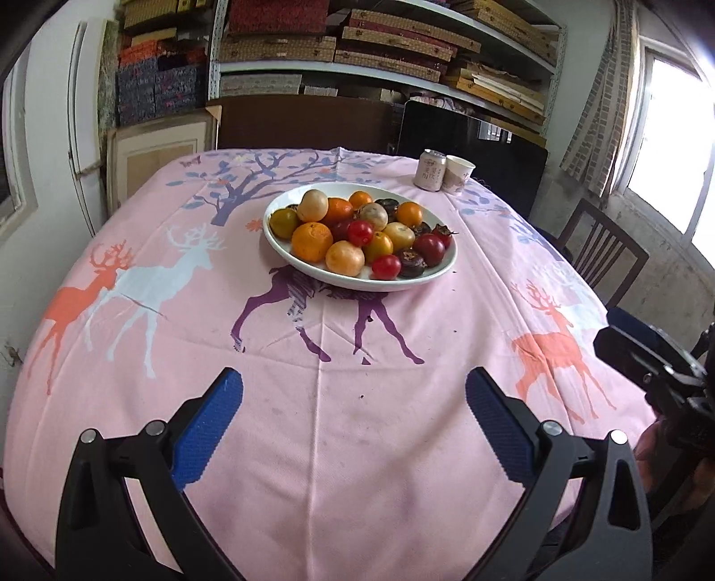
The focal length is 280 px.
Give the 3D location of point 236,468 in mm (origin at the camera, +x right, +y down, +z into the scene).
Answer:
(-80, 119, 148)

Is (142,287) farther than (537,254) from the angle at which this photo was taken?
No

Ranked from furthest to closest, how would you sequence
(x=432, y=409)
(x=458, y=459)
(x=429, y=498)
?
(x=432, y=409), (x=458, y=459), (x=429, y=498)

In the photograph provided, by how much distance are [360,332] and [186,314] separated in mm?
174

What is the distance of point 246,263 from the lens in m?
0.309

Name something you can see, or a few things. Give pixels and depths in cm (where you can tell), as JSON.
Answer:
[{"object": "tabletop", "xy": [313, 447], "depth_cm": 17.2}, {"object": "red tomato", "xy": [385, 267], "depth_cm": 29.4}, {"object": "pale round fruit", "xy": [313, 205], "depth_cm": 30.1}, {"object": "orange", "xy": [311, 235], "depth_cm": 29.2}, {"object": "wooden chair", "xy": [599, 252]}, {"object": "drink can", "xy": [430, 175], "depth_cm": 56.7}]

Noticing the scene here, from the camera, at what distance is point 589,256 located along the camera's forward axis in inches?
28.75

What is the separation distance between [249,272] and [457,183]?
519mm

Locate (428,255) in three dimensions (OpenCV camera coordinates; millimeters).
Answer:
(91, -47, 325)

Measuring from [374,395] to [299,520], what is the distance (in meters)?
0.116

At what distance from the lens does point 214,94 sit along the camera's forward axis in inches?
36.44

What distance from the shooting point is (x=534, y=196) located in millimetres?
1385

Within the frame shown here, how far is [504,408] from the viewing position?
3.05 inches

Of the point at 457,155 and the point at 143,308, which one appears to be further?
the point at 457,155

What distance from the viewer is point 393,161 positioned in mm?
712

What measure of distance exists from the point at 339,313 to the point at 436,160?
46.2 cm

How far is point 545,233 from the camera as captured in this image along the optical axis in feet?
4.483

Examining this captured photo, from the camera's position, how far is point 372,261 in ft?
1.039
